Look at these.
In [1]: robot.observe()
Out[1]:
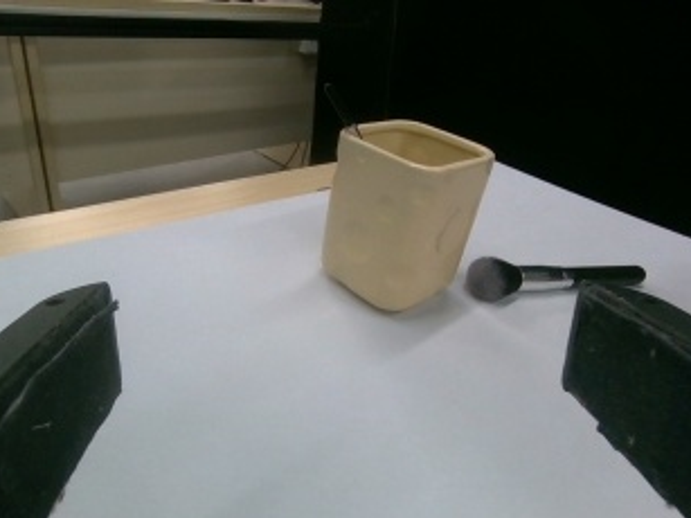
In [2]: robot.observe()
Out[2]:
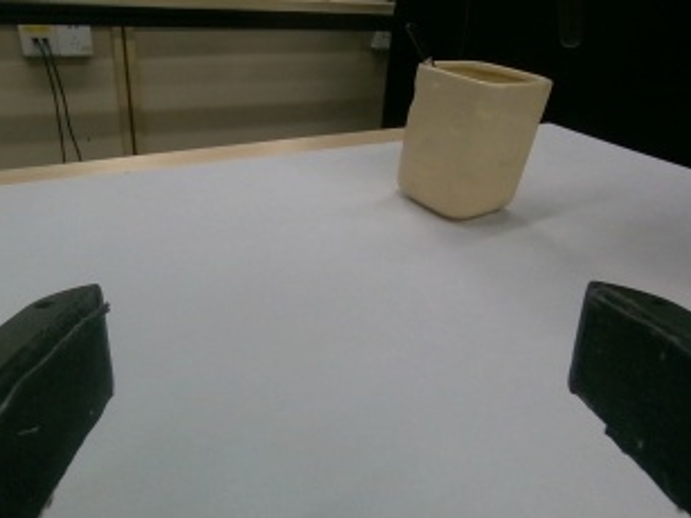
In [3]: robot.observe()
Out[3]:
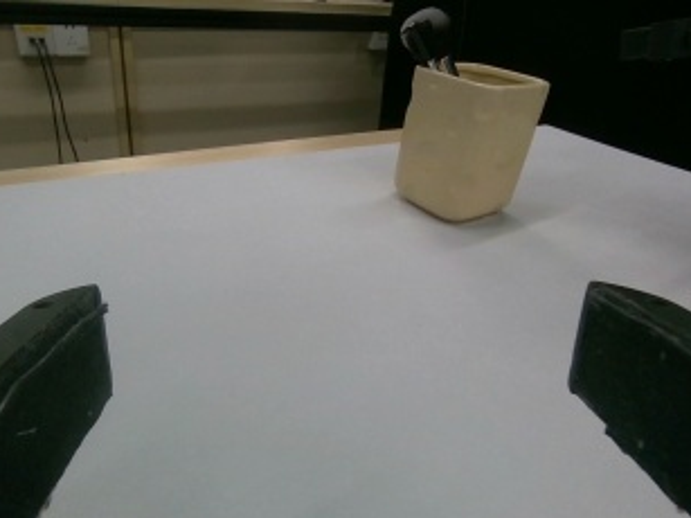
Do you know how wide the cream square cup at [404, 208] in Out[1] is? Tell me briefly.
Somewhere near 9.6cm.

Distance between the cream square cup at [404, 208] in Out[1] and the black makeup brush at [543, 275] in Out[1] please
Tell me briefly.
Roughly 15.7cm.

